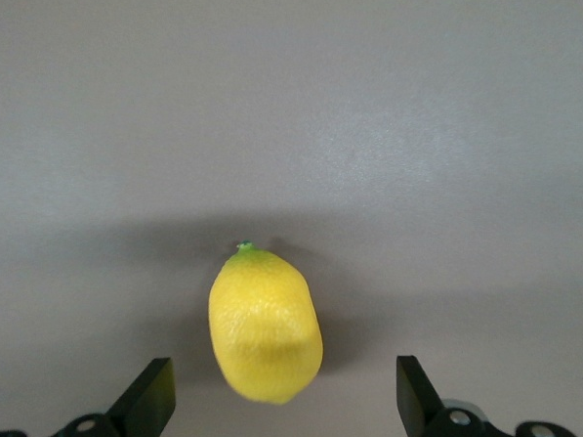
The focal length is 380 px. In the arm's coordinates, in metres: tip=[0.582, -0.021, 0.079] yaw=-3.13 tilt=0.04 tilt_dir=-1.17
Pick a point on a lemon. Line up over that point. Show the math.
Lemon: pixel (266, 324)
Going straight down, the gripper lands at: (290, 336)
Error right in the image: about -0.013 m
Error up in the image: about 0.007 m
Image right, in the arm's axes = (cos(yaw), sin(yaw)) = (cos(-3.13), sin(-3.13)) = (-1.000, -0.012)
Image up, in the arm's axes = (-sin(yaw), cos(yaw)) = (0.012, -1.000)
Move = error right * image right + error up * image up = -0.013 * (-1.000, -0.012) + 0.007 * (0.012, -1.000) = (0.013, -0.007) m
Goal = tip + move = (0.582, -0.021) + (0.013, -0.007) = (0.595, -0.028) m
Distance to move = sqrt(0.013^2 + (-0.007)^2) = 0.015 m
Lined up already (within 0.02 m)? 0.015 < 0.02, so yes
